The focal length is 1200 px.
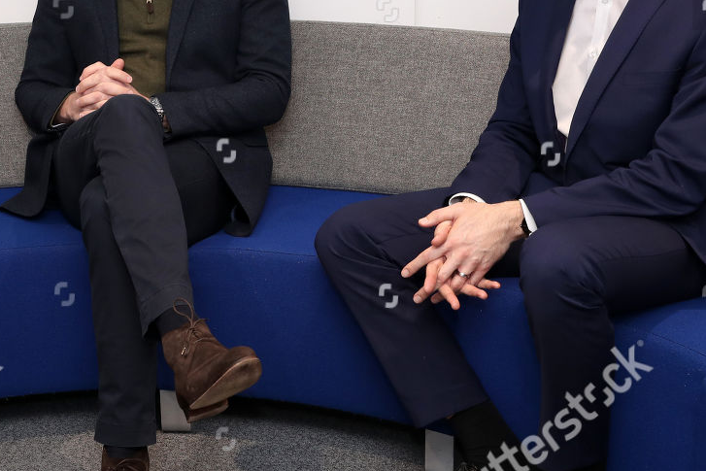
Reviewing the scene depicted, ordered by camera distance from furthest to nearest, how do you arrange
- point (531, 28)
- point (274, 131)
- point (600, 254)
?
point (274, 131) > point (531, 28) > point (600, 254)

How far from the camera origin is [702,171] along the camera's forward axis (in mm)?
2340

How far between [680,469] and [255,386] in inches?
38.1

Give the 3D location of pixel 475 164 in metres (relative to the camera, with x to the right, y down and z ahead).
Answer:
(0.26, -0.16, 2.65)

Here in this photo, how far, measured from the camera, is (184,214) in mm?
2685

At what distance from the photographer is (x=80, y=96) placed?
2.76m

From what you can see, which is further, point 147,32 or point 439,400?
point 147,32

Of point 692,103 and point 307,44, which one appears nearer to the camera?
point 692,103

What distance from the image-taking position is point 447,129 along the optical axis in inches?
118

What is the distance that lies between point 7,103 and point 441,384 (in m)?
1.41

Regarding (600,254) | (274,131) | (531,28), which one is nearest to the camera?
(600,254)

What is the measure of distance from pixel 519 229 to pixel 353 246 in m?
0.35

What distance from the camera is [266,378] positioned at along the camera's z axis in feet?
9.11

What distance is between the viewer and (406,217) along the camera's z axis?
8.49 feet

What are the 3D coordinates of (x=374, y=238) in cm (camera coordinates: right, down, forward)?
(4, 1, 253)

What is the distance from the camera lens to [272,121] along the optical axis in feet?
9.84

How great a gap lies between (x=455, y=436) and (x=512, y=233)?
0.47m

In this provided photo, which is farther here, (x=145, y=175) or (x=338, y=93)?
(x=338, y=93)

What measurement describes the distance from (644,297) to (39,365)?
136cm

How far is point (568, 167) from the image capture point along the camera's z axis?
2564mm

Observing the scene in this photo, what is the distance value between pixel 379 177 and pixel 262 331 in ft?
1.93

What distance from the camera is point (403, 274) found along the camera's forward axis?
8.02ft

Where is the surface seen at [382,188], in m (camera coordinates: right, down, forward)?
(0.07, -0.12, 3.10)
